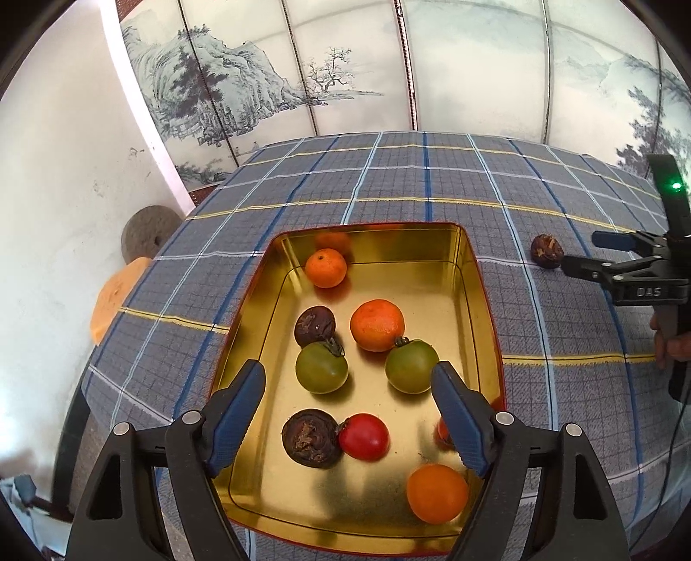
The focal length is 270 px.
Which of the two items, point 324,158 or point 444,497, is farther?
point 324,158

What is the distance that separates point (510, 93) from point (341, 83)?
2.045 ft

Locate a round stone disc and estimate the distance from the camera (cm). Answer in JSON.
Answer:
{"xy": [150, 233], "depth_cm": 121.7}

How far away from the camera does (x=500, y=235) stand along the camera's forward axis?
0.262 meters

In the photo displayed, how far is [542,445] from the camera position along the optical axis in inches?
2.24

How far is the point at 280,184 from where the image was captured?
43.5 centimetres

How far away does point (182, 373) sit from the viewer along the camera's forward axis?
219mm

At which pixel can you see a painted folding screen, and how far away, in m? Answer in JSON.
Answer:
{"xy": [346, 64], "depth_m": 0.711}

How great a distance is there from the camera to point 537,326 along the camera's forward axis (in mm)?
185

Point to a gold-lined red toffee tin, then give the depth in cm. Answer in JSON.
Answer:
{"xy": [432, 302], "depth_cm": 22.2}

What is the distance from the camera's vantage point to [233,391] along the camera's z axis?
0.278 feet

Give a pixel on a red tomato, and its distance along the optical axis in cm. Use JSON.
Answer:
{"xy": [364, 436], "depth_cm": 13.8}

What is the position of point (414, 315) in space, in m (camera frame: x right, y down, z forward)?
(0.057, 0.020, 0.217)

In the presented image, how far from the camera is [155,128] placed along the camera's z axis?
1.056 m

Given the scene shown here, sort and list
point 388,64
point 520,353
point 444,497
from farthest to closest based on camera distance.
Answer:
point 388,64
point 520,353
point 444,497

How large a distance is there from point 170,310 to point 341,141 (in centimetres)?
49.7

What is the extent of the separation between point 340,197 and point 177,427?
0.351 m

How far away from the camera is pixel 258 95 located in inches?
36.39

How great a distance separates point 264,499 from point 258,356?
0.119 meters

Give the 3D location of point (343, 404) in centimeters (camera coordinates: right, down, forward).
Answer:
(-0.2, 8.2, 18.0)

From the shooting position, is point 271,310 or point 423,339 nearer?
point 423,339

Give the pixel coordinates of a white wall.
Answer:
(55, 173)
